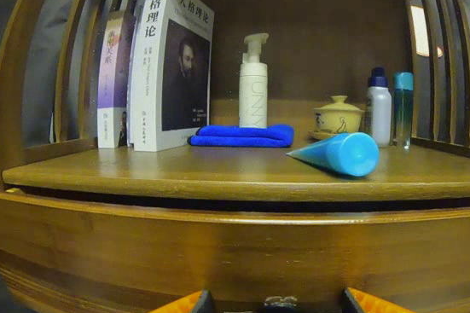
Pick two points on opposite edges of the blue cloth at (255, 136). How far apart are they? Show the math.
True size ≈ 14.0 cm
Edge pixels: (193, 136), (293, 136)
Apparent size = 293 − 193 = 100 px
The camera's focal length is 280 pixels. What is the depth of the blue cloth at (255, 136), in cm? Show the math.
Depth = focal length × true size / apparent size = 280 × 14.0 / 100 = 39.2 cm
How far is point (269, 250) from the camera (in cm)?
13.7
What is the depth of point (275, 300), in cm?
14.3
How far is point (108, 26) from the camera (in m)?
0.306
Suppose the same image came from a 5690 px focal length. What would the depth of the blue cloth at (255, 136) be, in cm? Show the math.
Depth = focal length × true size / apparent size = 5690 × 14.0 / 100 = 796.6 cm
